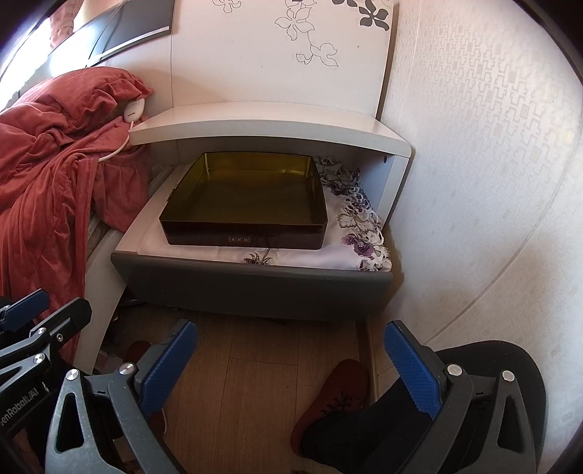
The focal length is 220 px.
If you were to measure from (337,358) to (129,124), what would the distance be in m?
0.80

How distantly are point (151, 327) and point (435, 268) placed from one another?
673mm

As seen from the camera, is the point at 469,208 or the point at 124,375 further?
the point at 469,208

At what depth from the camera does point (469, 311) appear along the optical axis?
0.682 ft

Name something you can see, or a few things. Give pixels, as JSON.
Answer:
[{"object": "red slipper", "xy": [335, 397]}, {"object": "wall", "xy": [491, 163]}]

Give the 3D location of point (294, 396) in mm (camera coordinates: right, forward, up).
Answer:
(11, 435, -339)

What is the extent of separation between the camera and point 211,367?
46.2 cm

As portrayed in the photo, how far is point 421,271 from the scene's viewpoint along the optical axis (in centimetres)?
33.7

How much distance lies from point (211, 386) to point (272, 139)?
66.2cm

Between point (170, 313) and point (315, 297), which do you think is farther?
point (170, 313)

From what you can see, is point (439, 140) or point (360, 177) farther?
point (360, 177)

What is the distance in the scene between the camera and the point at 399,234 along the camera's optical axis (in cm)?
42.3

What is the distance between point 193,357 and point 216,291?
9.57 inches

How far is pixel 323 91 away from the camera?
0.47 m

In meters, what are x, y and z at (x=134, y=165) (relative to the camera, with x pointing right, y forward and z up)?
(-0.360, 0.397, 0.194)

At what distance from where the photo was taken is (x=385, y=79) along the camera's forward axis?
0.43 metres

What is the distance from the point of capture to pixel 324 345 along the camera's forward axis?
0.54m

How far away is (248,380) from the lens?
452 millimetres
